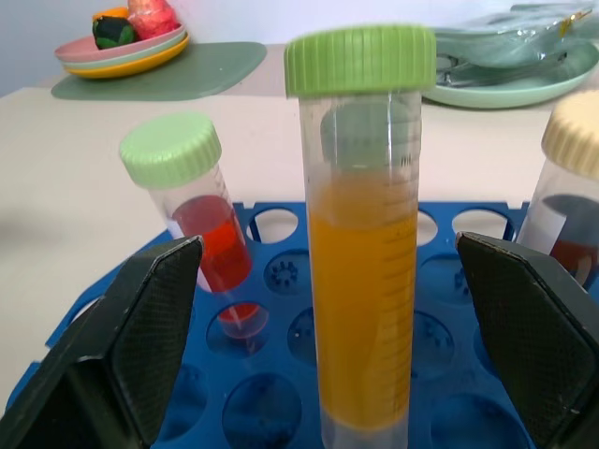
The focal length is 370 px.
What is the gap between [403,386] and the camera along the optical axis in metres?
0.099

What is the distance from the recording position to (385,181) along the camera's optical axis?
0.251 feet

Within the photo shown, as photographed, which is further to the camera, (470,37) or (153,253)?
(470,37)

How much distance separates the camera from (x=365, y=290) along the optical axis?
84 mm

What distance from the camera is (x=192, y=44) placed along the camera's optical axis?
654mm

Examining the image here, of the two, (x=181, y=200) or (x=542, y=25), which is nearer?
(x=181, y=200)

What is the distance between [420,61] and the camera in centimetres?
7.0

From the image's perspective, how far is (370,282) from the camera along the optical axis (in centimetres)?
8.3

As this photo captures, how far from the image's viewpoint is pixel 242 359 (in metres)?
0.144

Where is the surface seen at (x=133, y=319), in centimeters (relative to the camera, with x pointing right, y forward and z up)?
(-2.7, 6.1, -1.6)

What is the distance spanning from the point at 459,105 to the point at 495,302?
1.056 ft

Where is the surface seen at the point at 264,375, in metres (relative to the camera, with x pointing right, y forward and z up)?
(-0.012, 0.140, -0.058)

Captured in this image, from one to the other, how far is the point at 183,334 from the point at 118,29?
1.977ft

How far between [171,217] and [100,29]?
21.31 inches

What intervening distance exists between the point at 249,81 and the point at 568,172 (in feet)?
1.448

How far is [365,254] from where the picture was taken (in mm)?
81

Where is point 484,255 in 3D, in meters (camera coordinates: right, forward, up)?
(0.044, 0.085, -0.007)

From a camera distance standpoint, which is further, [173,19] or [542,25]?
[173,19]

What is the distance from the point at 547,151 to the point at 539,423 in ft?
0.277

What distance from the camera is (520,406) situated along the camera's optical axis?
72mm

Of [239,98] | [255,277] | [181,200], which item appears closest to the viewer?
[181,200]

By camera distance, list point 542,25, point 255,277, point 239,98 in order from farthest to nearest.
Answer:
1. point 239,98
2. point 542,25
3. point 255,277

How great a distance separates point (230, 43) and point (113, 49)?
203 mm
